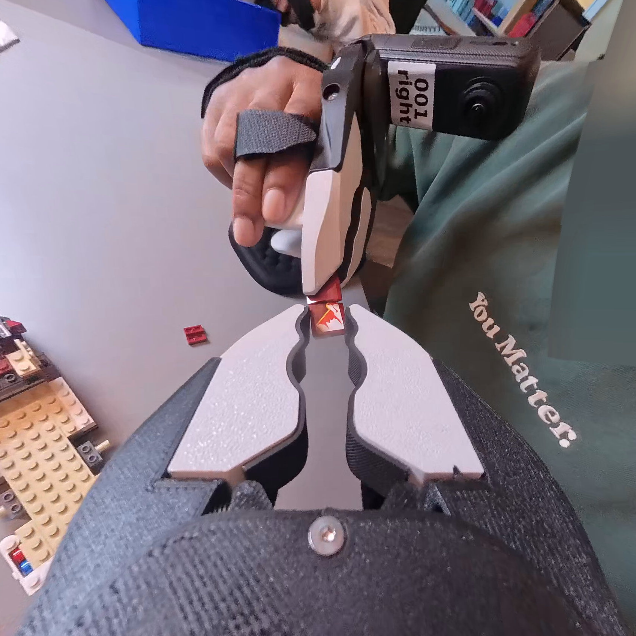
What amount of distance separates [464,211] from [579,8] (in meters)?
2.13

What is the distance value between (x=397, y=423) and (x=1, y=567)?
0.835 feet

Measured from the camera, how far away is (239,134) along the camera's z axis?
0.15 meters

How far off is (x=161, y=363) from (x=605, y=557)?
1.144 ft

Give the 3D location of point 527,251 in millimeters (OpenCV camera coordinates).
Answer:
(173, -55, 245)

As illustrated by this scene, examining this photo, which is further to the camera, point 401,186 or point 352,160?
point 401,186

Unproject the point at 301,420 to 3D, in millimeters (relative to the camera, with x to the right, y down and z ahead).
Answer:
(-4, 26, 74)

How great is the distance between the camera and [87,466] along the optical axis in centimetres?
19.9

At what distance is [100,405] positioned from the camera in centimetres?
23.4

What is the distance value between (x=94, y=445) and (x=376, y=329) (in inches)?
9.12

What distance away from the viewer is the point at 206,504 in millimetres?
57

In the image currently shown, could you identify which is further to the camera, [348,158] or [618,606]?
[618,606]

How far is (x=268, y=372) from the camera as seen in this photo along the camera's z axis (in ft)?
0.29

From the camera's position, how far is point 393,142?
0.39 meters

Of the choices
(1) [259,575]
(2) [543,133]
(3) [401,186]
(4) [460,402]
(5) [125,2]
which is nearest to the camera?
(1) [259,575]

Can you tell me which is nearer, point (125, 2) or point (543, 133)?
point (543, 133)

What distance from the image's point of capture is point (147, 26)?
20.28 inches

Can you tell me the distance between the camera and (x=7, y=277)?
0.838ft

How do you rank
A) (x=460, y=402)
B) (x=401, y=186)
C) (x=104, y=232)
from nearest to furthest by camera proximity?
(x=460, y=402), (x=104, y=232), (x=401, y=186)

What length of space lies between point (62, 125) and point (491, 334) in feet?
1.64

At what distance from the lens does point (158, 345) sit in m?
0.28

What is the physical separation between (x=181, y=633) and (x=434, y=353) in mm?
282

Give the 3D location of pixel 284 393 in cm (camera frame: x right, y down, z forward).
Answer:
(-0.9, 2.1, 8.2)
